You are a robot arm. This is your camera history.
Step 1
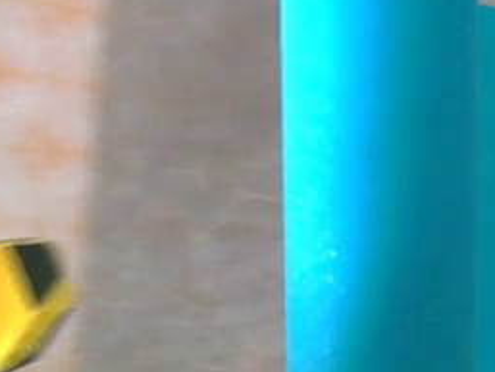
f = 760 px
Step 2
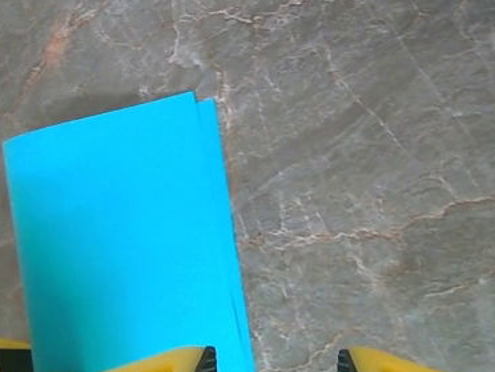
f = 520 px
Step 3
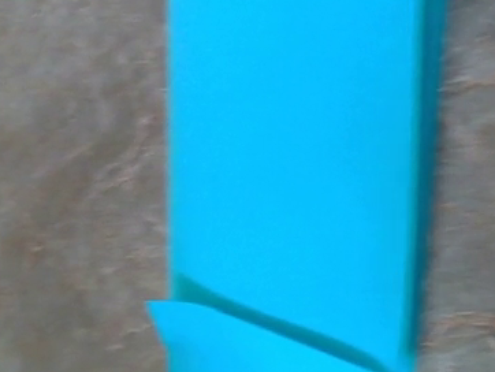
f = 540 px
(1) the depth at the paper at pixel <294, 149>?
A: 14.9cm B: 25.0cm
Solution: A: 14.9cm
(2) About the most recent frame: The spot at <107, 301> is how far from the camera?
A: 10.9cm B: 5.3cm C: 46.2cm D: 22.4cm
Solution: D: 22.4cm
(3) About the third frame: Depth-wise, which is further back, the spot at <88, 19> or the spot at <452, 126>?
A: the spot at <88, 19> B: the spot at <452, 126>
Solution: A: the spot at <88, 19>
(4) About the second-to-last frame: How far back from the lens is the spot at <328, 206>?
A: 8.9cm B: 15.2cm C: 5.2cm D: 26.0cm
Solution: B: 15.2cm
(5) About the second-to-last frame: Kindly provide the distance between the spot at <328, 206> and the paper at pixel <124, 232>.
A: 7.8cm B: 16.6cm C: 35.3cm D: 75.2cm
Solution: A: 7.8cm
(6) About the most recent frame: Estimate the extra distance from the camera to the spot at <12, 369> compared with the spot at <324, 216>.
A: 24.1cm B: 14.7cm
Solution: B: 14.7cm
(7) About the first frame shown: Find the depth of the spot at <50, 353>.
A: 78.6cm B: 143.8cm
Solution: A: 78.6cm
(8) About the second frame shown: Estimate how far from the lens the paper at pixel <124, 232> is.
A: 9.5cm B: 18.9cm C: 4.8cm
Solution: B: 18.9cm
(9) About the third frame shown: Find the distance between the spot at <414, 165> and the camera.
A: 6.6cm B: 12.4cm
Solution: B: 12.4cm
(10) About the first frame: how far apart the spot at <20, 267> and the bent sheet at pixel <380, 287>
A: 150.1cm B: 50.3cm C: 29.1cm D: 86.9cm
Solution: C: 29.1cm
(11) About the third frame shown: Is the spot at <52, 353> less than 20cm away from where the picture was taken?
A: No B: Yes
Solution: A: No
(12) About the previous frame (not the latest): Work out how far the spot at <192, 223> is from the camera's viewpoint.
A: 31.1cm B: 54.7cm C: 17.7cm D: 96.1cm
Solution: C: 17.7cm
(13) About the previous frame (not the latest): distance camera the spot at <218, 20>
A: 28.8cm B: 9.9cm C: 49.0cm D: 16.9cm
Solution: D: 16.9cm
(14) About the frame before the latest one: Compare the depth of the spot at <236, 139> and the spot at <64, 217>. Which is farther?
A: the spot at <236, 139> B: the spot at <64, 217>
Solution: B: the spot at <64, 217>
